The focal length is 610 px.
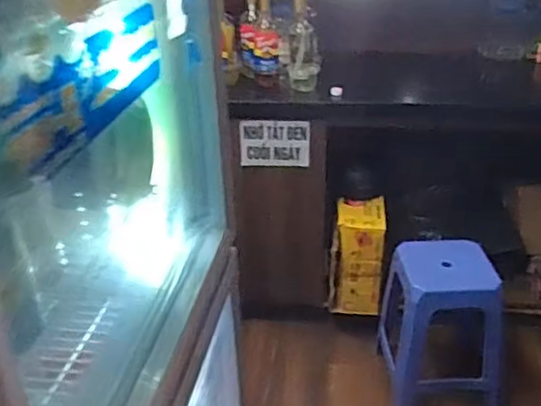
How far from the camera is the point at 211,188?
844 mm

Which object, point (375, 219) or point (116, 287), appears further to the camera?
point (375, 219)

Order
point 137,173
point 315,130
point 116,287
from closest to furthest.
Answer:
point 137,173 < point 116,287 < point 315,130

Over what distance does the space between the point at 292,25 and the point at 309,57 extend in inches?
4.32

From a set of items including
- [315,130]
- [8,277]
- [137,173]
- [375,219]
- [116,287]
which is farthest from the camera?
[315,130]

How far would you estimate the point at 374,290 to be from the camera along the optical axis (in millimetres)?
1971

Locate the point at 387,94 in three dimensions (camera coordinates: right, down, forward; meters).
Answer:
(0.438, -0.410, 2.281)

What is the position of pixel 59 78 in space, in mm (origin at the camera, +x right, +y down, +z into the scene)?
(-135, -79, 390)

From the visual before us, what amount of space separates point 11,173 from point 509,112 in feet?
7.029

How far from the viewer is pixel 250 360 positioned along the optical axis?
6.776 feet

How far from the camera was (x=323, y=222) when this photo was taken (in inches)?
88.86

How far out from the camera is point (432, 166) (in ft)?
7.715

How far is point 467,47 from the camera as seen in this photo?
2158 mm

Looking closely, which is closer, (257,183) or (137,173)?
(137,173)

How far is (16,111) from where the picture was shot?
34.5 cm

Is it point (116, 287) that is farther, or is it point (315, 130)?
point (315, 130)

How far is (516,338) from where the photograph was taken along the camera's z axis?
81.32 inches

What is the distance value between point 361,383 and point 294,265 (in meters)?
0.560

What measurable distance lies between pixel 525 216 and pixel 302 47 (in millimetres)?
1039

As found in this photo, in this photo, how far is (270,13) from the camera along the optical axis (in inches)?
72.16

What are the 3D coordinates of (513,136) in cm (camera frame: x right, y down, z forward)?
(89.2, -24.6, 222.7)

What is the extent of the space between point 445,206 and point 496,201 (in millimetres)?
188

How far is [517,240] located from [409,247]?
1.946 ft
